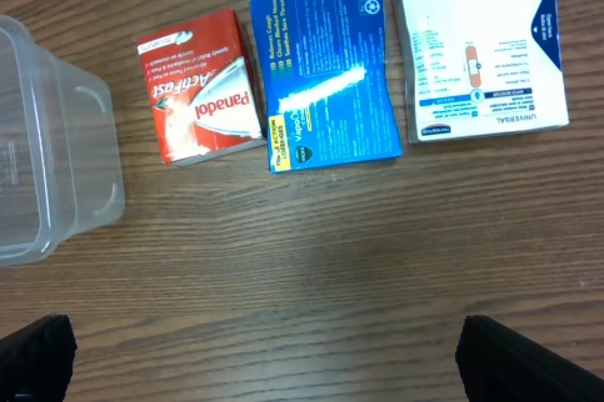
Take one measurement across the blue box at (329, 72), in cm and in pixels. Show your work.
True size ≈ 7.3 cm
Edges: (264, 81), (385, 66)
Apparent size = sqrt((385 - 264)^2 + (81 - 66)^2) = 122 px
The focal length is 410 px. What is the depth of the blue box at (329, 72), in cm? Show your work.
Depth = focal length * true size / apparent size = 410 * 7.3 / 122 = 24.5 cm
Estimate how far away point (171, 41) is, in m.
0.266
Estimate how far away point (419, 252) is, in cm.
27.2
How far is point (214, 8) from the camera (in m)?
0.291
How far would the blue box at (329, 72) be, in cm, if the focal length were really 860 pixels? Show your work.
Depth = focal length * true size / apparent size = 860 * 7.3 / 122 = 51.5 cm
